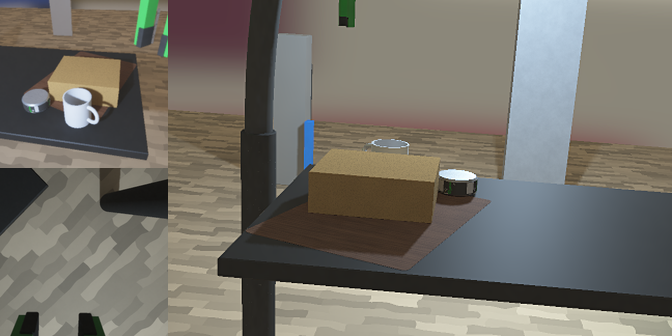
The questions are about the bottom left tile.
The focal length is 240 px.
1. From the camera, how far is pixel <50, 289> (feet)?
4.0
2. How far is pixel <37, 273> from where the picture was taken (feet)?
4.0
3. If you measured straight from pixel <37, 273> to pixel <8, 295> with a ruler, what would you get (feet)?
0.6
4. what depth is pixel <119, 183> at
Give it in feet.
3.8
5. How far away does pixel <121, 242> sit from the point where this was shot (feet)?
4.0
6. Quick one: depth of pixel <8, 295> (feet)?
4.0
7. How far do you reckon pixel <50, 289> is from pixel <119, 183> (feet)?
2.1
